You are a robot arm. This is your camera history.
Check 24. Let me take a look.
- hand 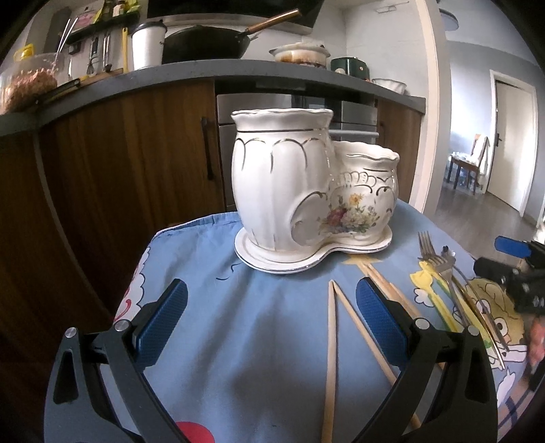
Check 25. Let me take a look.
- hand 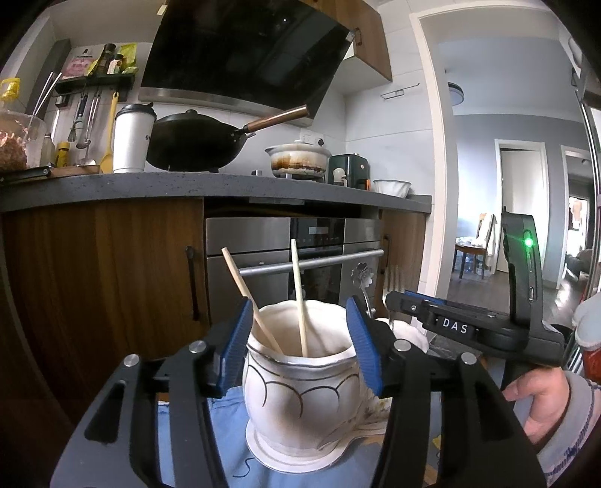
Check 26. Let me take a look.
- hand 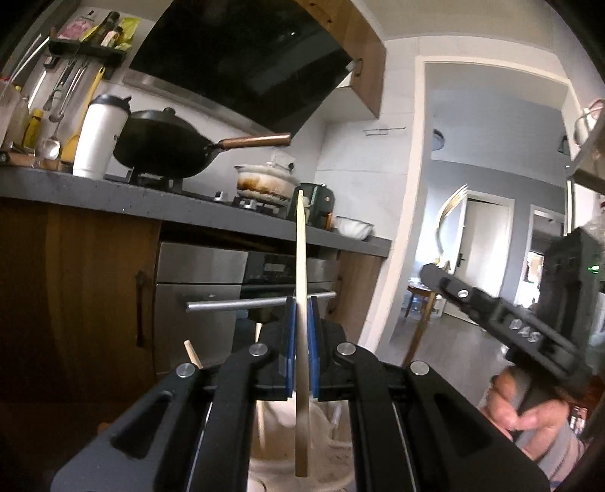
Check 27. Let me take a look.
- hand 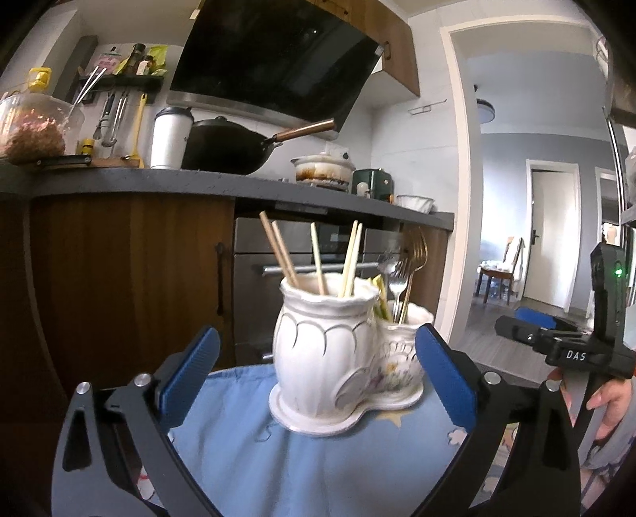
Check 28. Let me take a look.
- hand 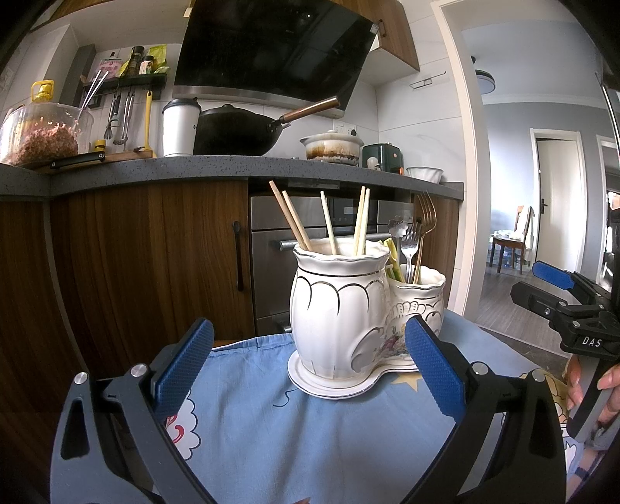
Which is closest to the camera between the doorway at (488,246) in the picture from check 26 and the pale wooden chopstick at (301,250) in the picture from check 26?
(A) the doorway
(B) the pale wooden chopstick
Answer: B
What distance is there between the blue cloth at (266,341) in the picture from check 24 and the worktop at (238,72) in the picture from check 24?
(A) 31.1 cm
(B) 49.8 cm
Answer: B
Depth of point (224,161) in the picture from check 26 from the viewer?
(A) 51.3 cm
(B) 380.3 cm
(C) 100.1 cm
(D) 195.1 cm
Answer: C
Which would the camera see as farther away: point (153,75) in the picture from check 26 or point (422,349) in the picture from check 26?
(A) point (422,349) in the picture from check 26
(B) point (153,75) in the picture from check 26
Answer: A
